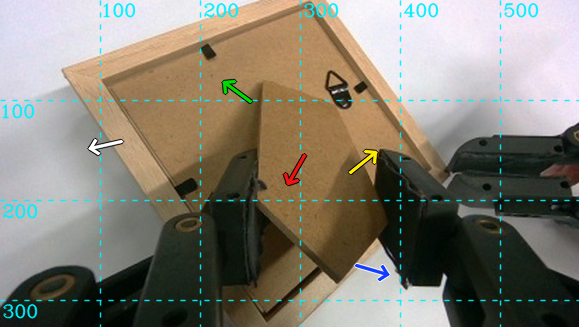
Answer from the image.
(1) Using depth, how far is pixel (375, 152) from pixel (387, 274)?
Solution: about 6.6 centimetres
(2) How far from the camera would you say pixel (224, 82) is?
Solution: about 12.8 centimetres
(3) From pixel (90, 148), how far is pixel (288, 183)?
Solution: about 9.9 centimetres
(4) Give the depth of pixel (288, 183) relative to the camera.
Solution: about 7.8 centimetres
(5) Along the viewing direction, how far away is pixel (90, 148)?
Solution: about 12.9 centimetres
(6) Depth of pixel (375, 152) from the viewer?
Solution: about 14.3 centimetres
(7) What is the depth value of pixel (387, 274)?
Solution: about 15.8 centimetres
